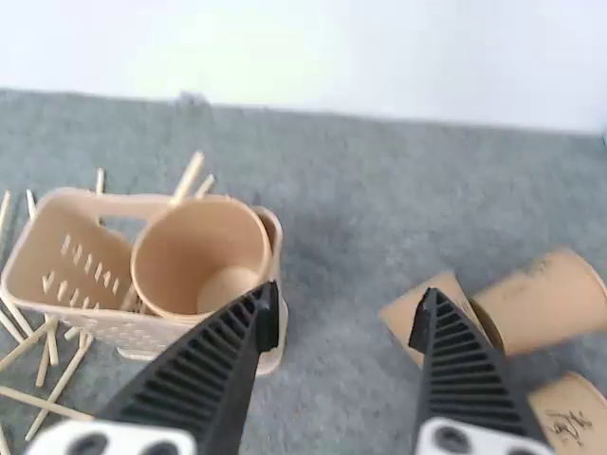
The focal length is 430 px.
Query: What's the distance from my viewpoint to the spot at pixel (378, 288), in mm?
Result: 403
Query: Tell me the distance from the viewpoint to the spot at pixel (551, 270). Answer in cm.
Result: 35.0
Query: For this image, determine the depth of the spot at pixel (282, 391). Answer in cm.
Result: 36.0
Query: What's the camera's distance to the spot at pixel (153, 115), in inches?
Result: 20.1
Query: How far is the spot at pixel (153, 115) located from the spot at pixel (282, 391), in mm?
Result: 352
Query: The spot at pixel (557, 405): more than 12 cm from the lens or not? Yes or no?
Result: yes
